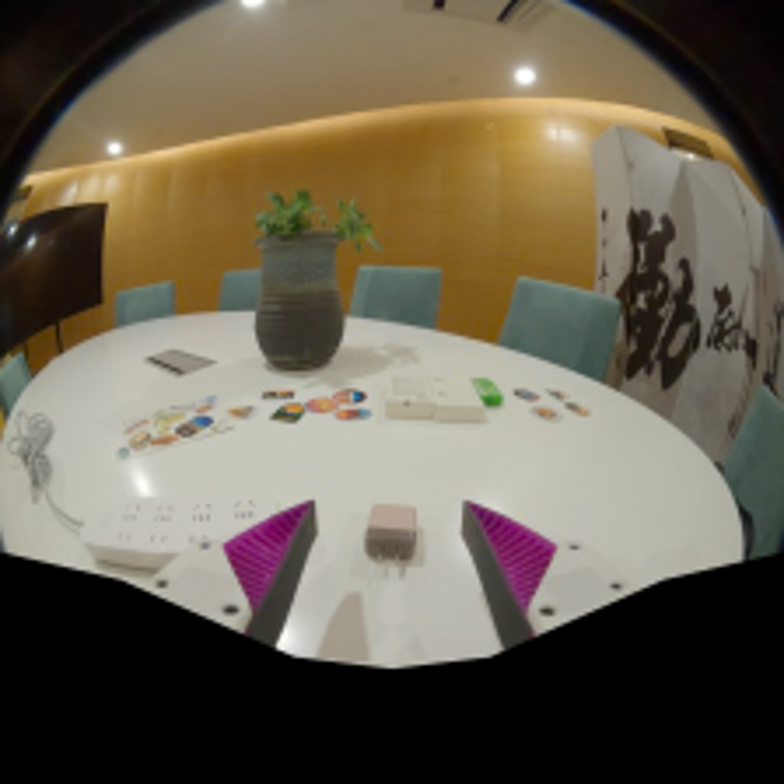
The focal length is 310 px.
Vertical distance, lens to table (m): 0.22
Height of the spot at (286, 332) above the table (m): 0.09
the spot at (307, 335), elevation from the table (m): 0.08
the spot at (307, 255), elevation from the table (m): 0.24
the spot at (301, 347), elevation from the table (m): 0.06
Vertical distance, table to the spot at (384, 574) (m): 0.00
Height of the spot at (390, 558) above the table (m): 0.00
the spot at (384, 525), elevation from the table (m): 0.04
